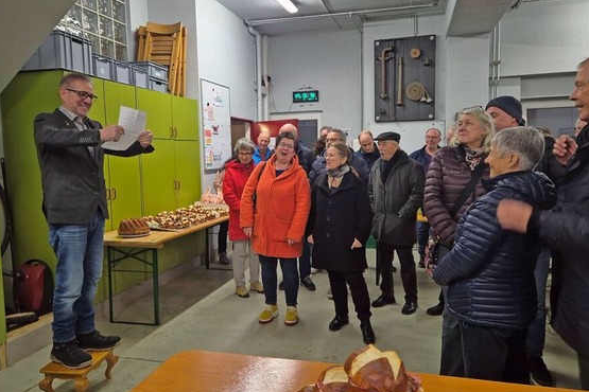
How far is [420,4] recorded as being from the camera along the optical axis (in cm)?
678

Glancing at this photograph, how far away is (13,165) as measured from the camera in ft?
11.8

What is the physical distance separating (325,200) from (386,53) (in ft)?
15.6

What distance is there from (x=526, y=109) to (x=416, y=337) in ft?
17.1

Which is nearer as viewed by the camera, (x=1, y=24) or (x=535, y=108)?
(x=1, y=24)

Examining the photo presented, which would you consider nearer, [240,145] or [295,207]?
[295,207]

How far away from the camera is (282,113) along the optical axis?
8.24 metres

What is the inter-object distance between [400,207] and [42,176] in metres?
2.61

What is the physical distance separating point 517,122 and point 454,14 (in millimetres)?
3451

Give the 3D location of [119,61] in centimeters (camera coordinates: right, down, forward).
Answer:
(-162, -124, 431)

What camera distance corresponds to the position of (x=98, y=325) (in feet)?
12.6

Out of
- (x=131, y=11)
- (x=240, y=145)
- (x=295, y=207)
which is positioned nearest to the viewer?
(x=295, y=207)

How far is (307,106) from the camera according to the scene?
26.6ft

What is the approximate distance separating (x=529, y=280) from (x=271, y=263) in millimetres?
2247

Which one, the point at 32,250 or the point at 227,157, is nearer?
the point at 32,250

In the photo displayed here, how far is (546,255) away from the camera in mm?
2788

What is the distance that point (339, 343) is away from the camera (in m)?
3.36

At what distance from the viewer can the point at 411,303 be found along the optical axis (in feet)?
13.0

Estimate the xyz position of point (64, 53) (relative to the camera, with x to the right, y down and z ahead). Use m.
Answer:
(-1.78, -1.10, 3.63)

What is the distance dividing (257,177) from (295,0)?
3.81 meters

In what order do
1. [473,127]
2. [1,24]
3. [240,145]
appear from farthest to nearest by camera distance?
1. [240,145]
2. [1,24]
3. [473,127]

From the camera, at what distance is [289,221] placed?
3613 millimetres

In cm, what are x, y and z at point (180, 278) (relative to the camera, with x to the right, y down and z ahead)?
(-131, 95, 528)
